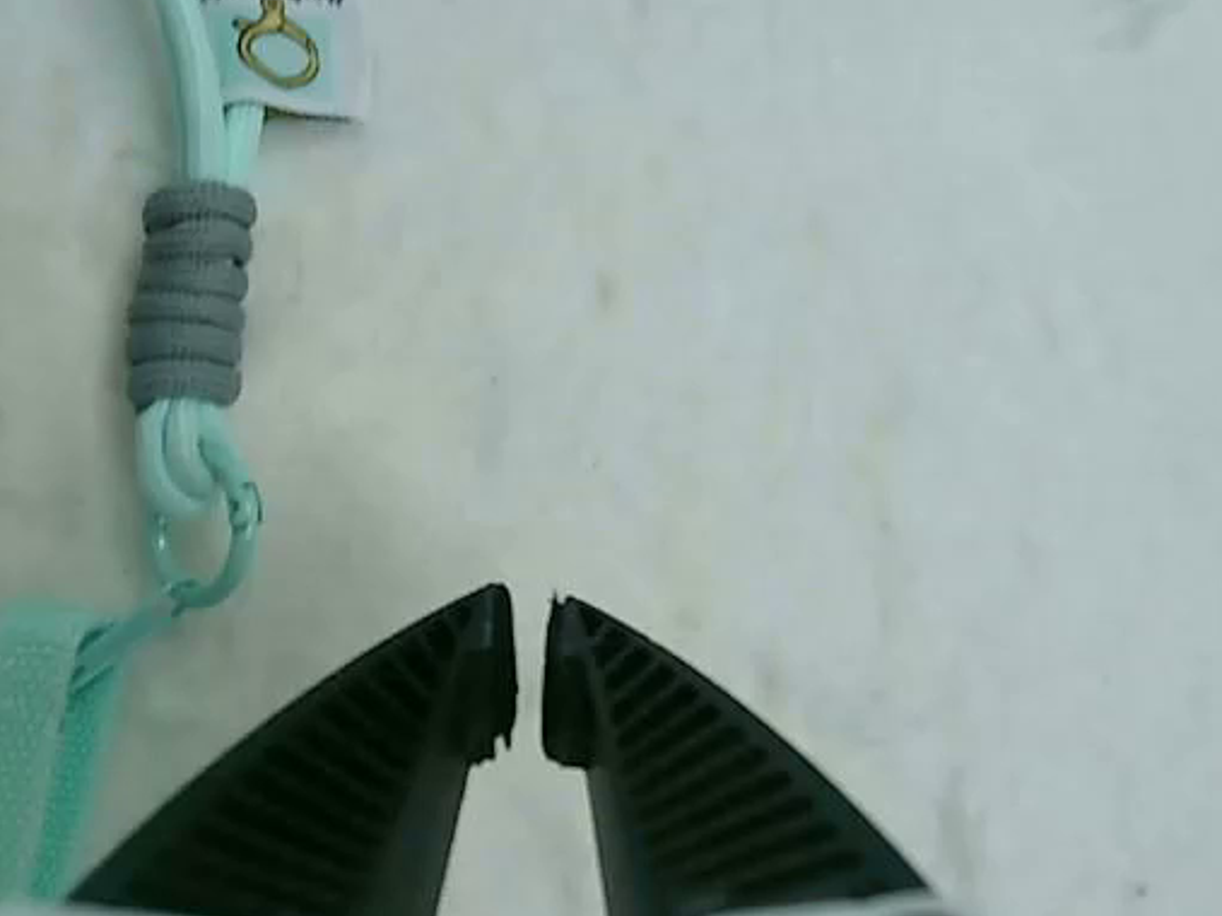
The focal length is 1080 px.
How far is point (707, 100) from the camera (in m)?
0.21
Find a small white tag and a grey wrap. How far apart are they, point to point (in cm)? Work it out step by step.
Small white tag: at (280, 20), depth ≈ 20.3 cm
Grey wrap: at (184, 312), depth ≈ 18.3 cm
Difference in the image plane ≈ 5.8 cm
Depth difference = 20.3 - 18.3 = 2.0 cm
Straight-line distance = √(difference in the image plane² + depth difference²) = √(5.8² + 2.0²) = 6.1 cm
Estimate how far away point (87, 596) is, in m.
0.18
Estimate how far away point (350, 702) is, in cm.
11.4
